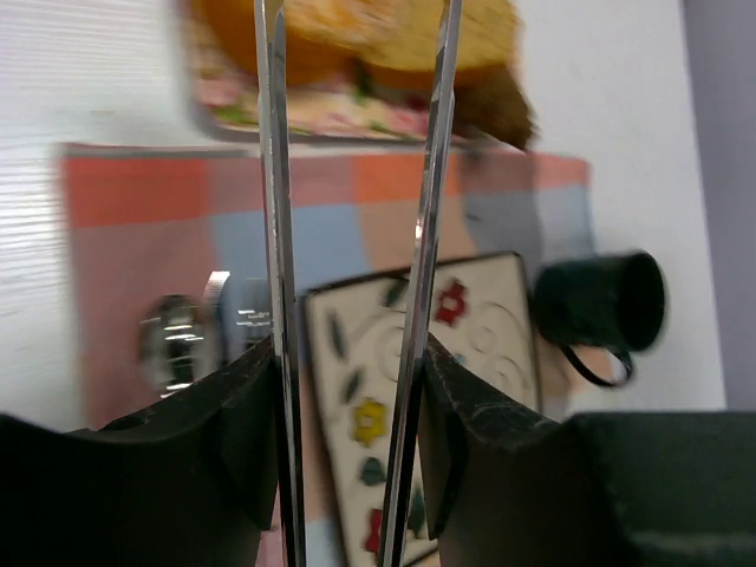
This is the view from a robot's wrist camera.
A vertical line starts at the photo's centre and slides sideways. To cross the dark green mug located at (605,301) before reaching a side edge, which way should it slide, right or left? Right.
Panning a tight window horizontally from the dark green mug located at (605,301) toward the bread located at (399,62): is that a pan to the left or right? Left.
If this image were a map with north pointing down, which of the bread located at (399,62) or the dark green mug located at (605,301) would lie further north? The dark green mug.
